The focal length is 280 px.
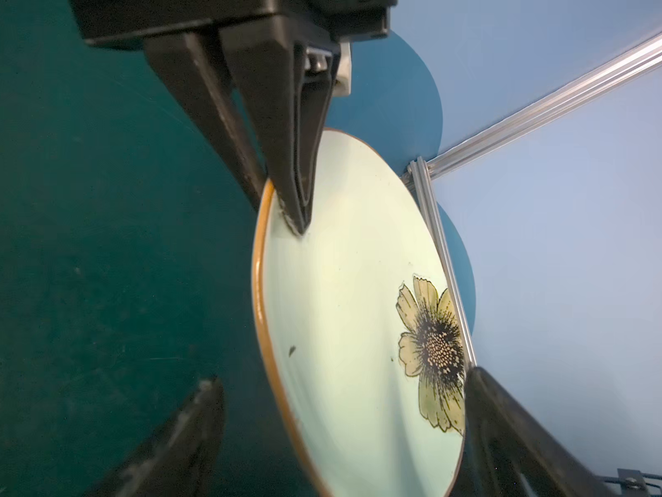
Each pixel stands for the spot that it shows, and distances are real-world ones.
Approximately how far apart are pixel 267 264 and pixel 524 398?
1.742 feet

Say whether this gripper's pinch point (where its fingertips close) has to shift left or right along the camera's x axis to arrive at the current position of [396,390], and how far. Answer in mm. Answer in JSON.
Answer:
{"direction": "right", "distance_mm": 38}

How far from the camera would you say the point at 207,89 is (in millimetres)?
79

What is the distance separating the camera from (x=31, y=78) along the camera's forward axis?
8.37 inches

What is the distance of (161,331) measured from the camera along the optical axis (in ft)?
0.760

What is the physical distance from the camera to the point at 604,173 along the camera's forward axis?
447mm

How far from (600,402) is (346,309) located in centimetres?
47.2

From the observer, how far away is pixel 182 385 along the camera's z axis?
9.12 inches

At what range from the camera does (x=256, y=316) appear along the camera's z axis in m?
0.093

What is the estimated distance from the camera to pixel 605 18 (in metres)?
0.385

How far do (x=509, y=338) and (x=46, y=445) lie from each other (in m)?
0.569

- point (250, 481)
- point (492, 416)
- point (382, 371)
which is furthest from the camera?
point (250, 481)

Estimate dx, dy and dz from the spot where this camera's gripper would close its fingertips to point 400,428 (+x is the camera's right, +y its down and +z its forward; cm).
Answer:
(3.8, 4.8, 6.2)

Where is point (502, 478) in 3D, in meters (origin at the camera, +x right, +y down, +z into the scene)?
(0.040, 0.049, 0.067)

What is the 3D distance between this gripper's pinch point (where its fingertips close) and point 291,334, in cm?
2.5

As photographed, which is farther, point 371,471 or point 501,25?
point 501,25

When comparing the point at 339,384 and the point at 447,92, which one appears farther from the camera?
the point at 447,92

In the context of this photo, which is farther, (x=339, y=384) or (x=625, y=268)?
(x=625, y=268)

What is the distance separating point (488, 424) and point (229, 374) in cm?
23.7

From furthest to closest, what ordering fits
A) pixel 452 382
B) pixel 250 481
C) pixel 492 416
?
1. pixel 250 481
2. pixel 452 382
3. pixel 492 416

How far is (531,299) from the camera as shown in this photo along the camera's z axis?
0.478 metres

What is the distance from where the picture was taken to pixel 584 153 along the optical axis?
0.472 meters

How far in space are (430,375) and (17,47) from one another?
1.263ft

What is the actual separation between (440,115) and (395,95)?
0.359 ft

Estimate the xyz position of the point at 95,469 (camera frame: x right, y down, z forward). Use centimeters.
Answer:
(-14.6, 12.7, 18.6)

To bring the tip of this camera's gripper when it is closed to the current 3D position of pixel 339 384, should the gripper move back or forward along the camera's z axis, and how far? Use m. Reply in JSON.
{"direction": "forward", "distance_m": 0.037}

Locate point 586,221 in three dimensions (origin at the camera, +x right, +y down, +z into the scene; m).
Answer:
(0.421, -0.042, 0.450)
